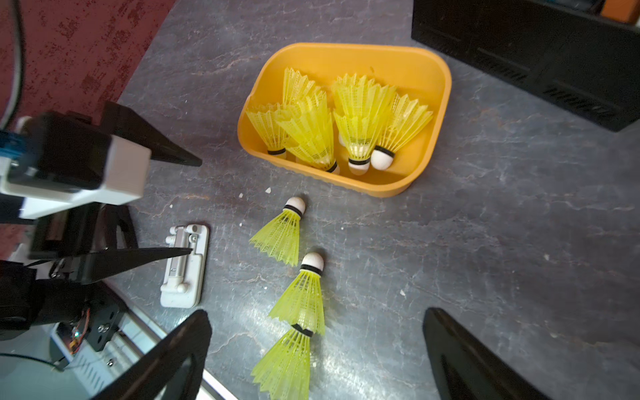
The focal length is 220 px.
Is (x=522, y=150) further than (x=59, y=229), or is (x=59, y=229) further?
(x=522, y=150)

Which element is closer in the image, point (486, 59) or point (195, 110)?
point (486, 59)

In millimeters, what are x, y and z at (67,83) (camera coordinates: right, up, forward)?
(-575, 243, 519)

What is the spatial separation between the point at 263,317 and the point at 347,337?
0.109m

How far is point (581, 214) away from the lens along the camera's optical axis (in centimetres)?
21.9

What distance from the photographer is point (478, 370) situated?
6.4 centimetres

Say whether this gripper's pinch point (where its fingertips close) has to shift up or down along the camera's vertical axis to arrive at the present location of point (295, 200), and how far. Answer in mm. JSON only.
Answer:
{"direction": "up", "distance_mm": 45}

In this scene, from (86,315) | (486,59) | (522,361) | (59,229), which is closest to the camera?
(59,229)

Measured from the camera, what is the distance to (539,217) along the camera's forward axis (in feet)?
0.752

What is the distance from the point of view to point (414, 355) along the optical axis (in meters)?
0.230

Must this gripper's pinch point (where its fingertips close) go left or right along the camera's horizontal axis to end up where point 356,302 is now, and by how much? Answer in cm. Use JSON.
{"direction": "right", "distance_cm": 4.6}

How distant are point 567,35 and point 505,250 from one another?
191 millimetres

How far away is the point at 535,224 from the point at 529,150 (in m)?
0.078

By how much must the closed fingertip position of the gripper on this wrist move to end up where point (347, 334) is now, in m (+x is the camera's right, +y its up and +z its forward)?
(0.035, -0.096, 0.160)

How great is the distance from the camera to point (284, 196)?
0.330 meters

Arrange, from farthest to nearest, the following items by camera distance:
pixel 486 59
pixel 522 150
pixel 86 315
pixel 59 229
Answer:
pixel 86 315, pixel 486 59, pixel 522 150, pixel 59 229

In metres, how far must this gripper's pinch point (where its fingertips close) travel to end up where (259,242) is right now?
0.178

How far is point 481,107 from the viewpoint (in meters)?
0.277

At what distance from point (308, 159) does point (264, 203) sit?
0.360 feet

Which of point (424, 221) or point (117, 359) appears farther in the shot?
point (117, 359)

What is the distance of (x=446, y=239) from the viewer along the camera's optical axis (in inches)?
9.84

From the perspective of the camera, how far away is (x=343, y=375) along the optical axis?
0.245 meters

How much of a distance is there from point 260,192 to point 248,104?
0.119 m

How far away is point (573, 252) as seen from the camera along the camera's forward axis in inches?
8.41

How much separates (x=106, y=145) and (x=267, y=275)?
22.7 cm

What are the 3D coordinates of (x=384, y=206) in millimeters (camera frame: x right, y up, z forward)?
(86, -12, 281)

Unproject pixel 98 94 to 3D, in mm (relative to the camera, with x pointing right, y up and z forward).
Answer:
(-553, 240, 570)
